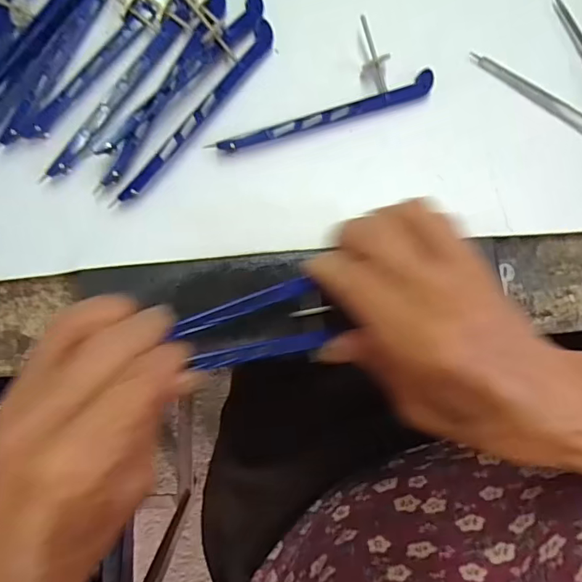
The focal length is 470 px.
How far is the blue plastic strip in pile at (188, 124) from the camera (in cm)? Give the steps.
Edges: (271, 26), (128, 202)
Physical span ≈ 11.7 cm
Apparent span = √((271 - 128)² + (202 - 26)²) = 227 px
Depth = focal length · physical span / apparent span = 470 · 11.7 / 227 = 24.2 cm
